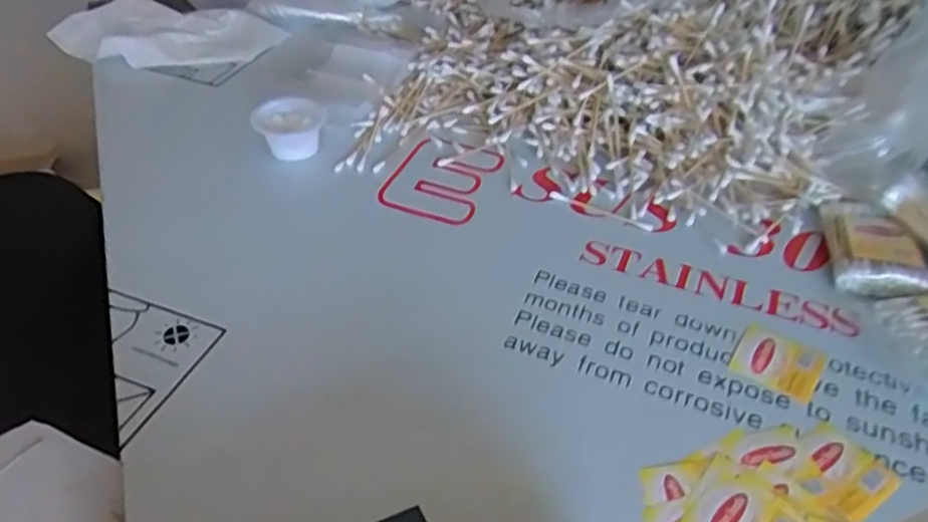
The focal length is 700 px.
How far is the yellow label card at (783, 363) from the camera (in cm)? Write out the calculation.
Edge pixels: (736, 346), (819, 380)
Physical size ≈ 5.0 cm
Size in pixels = √((819 − 736)² + (380 − 346)²) = 90 px
Distance = focal length × physical size / size in pixels = 700 × 5.0 / 90 = 38.9 cm
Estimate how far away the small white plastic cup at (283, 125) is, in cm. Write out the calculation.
Edge pixels: (249, 118), (326, 118)
Physical size ≈ 5.7 cm
Size in pixels = 326 − 249 = 77 px
Distance = focal length × physical size / size in pixels = 700 × 5.7 / 77 = 51.8 cm
